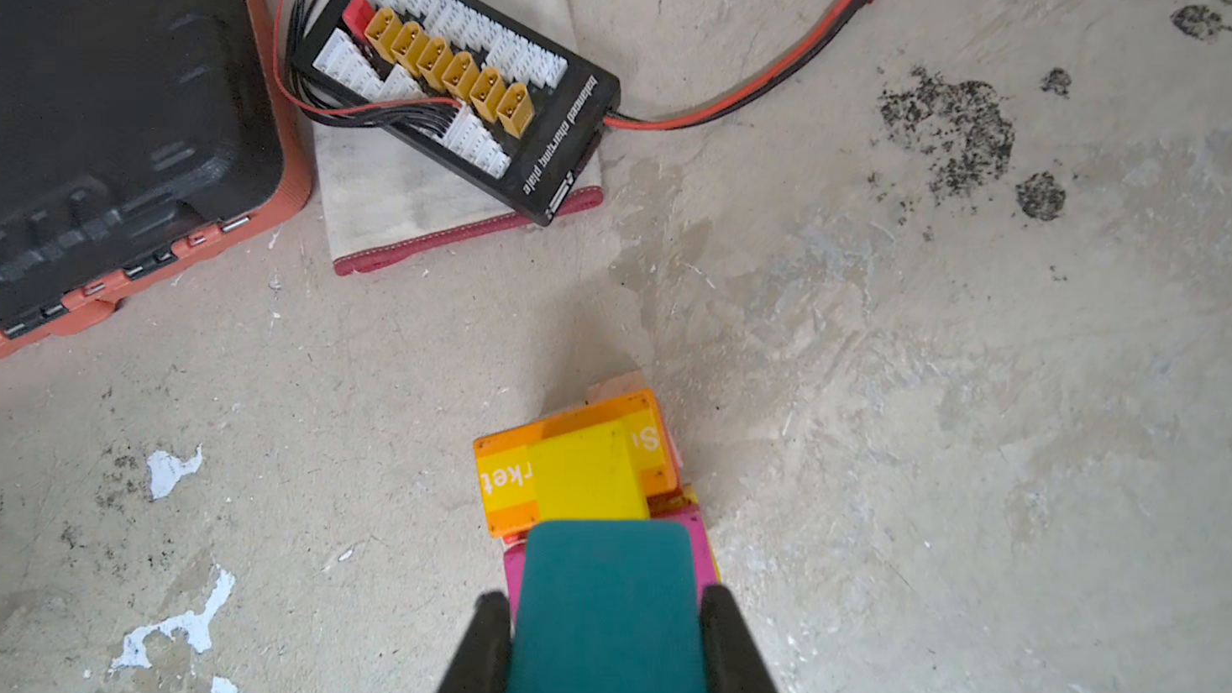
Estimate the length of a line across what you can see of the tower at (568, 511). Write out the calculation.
Actual size: about 5.8 cm
Opposite edges: (491, 533), (679, 480)
Size in pixels = sqrt((679 - 491)^2 + (533 - 480)^2) = 195 px
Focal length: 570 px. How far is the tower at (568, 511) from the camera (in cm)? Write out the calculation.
Distance = focal length * actual size / size in pixels = 570 * 5.8 / 195 = 17.0 cm
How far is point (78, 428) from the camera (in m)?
0.285
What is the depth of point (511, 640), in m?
0.088
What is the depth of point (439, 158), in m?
0.249
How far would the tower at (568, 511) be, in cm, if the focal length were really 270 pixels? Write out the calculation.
Distance = focal length * actual size / size in pixels = 270 * 5.8 / 195 = 8.0 cm
